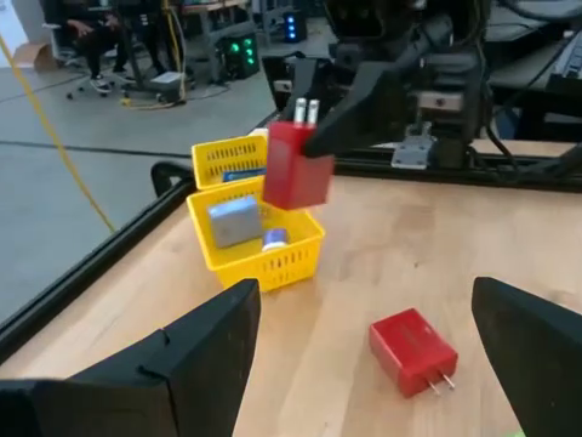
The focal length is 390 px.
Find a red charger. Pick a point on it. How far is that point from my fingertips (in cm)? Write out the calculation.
Where the fingertips would meet: at (364, 291), depth ≈ 11.0 cm
Red charger: at (415, 356), depth ≈ 29.0 cm
Forward = object depth − fingertip depth = 29.0 − 11.0 = 18.0 cm
Right of the fingertips ≈ 5.4 cm
Down from the fingertips ≈ 8.0 cm
Straight-line distance = √(forward² + right² + down²) = √(18.0² + 5.4² + 8.0²) = 20.4 cm
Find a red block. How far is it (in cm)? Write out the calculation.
Pixel: (298, 175)
Edge pixels: (296, 208), (303, 125)
Apparent size = √((303 − 296)² + (208 − 125)²) = 83 px
Physical size ≈ 5.3 cm
Distance = focal length × physical size / apparent size = 390 × 5.3 / 83 = 24.9 cm
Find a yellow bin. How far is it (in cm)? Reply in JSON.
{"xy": [283, 266], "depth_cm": 38.1}
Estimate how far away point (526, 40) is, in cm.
87.7
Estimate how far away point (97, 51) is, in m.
4.316
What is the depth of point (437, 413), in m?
0.279
